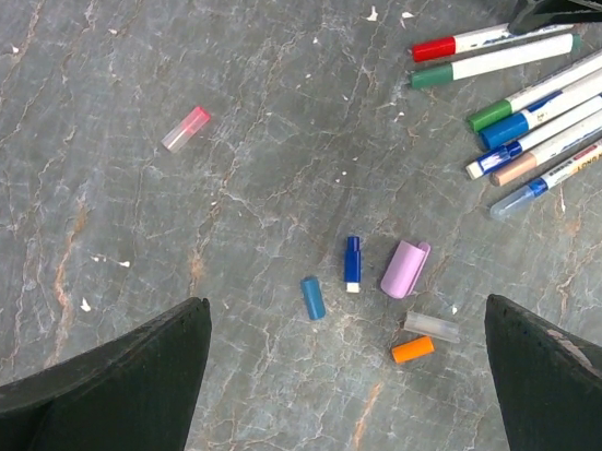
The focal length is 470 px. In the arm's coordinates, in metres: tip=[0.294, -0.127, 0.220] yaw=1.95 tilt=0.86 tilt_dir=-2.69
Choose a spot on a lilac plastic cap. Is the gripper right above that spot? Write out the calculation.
Lilac plastic cap: at (410, 258)
Spot straight below the gripper: (371, 262)
Gap right in the picture ≈ 0.028 m
Gap up in the picture ≈ 0.004 m
Picture right, in the arm's axes = (cos(yaw), sin(yaw)) = (cos(1.95), sin(1.95)) = (-0.370, 0.929)
Picture up, in the arm's axes = (-sin(yaw), cos(yaw)) = (-0.929, -0.370)
Move = gap right * picture right + gap up * picture up = 0.028 * (-0.370, 0.929) + 0.004 * (-0.929, -0.370) = (-0.014, 0.025) m
Target = tip + move = (0.294, -0.127) + (-0.014, 0.025) = (0.280, -0.102) m
Distance to move = sqrt((-0.014)^2 + 0.025^2) = 0.029 m
Lined up (within 0.02 m)? 0.029 >= 0.02, so no
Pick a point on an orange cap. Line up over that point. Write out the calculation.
Orange cap: at (420, 347)
Spot straight below the gripper: (371, 262)
Gap right in the picture ≈ 0.036 m
Gap up in the picture ≈ -0.065 m
Picture right, in the arm's axes = (cos(yaw), sin(yaw)) = (cos(1.95), sin(1.95)) = (-0.370, 0.929)
Picture up, in the arm's axes = (-sin(yaw), cos(yaw)) = (-0.929, -0.370)
Move = gap right * picture right + gap up * picture up = 0.036 * (-0.370, 0.929) + (-0.065) * (-0.929, -0.370) = (0.047, 0.057) m
Target = tip + move = (0.294, -0.127) + (0.047, 0.057) = (0.341, -0.070) m
Distance to move = sqrt(0.047^2 + 0.057^2) = 0.074 m
Lined up already (within 0.02 m)? 0.074 >= 0.02, so no
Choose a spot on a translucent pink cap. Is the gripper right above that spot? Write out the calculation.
Translucent pink cap: at (175, 140)
Spot straight below the gripper: (371, 262)
Gap right in the picture ≈ -0.144 m
Gap up in the picture ≈ 0.092 m
Picture right, in the arm's axes = (cos(yaw), sin(yaw)) = (cos(1.95), sin(1.95)) = (-0.370, 0.929)
Picture up, in the arm's axes = (-sin(yaw), cos(yaw)) = (-0.929, -0.370)
Move = gap right * picture right + gap up * picture up = -0.144 * (-0.370, 0.929) + 0.092 * (-0.929, -0.370) = (-0.032, -0.168) m
Target = tip + move = (0.294, -0.127) + (-0.032, -0.168) = (0.262, -0.295) m
Distance to move = sqrt((-0.032)^2 + (-0.168)^2) = 0.171 m
Lined up (within 0.02 m)? 0.171 >= 0.02, so no
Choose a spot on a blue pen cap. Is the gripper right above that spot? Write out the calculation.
Blue pen cap: at (310, 283)
Spot straight below the gripper: (371, 262)
Gap right in the picture ≈ -0.045 m
Gap up in the picture ≈ -0.015 m
Picture right, in the arm's axes = (cos(yaw), sin(yaw)) = (cos(1.95), sin(1.95)) = (-0.370, 0.929)
Picture up, in the arm's axes = (-sin(yaw), cos(yaw)) = (-0.929, -0.370)
Move = gap right * picture right + gap up * picture up = -0.045 * (-0.370, 0.929) + (-0.015) * (-0.929, -0.370) = (0.031, -0.036) m
Target = tip + move = (0.294, -0.127) + (0.031, -0.036) = (0.325, -0.163) m
Distance to move = sqrt(0.031^2 + (-0.036)^2) = 0.048 m
Lined up (within 0.02 m)? 0.048 >= 0.02, so no
